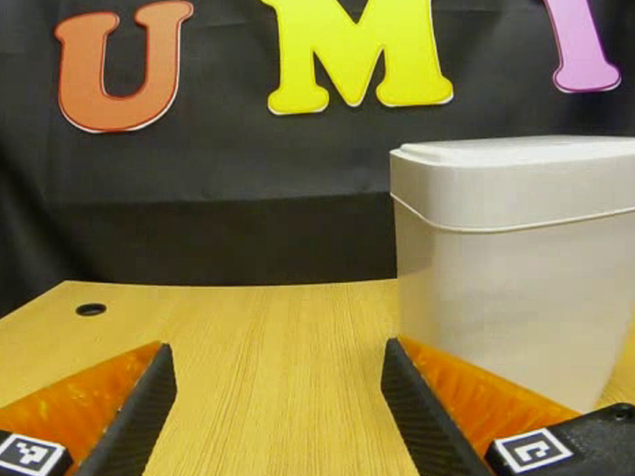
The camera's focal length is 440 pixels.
Operator: How much extra distance from the camera does the spot at pixel column 405, row 97 have compared with the white plastic desktop bin at column 517, row 282?
Robot: 52.2 centimeters
Operator: How much extra distance from the camera does the pale wooden desktop at column 275, row 430 have compared with the spot at pixel column 532, row 276?
Robot: 12.8 centimeters
Operator: How much extra distance from the camera does the spot at pixel column 278, row 29 have compared with the spot at pixel column 375, row 468?
Robot: 43.4 centimeters
Operator: How much extra distance from the camera does the spot at pixel column 182, row 188 have compared with the spot at pixel column 524, row 248?
Robot: 54.0 centimeters
Operator: In three-dimensional space, how far apart are the spot at pixel column 532, row 276 and the pale wooden desktop at column 275, row 430?
Robot: 29.5 centimeters
Operator: In this image, is the spot at pixel column 218, row 109 over 40 centimeters away from the camera?
Robot: yes
Operator: Distance, the white plastic desktop bin at column 517, row 282 to the spot at pixel column 278, row 29?
Robot: 74.5 centimeters
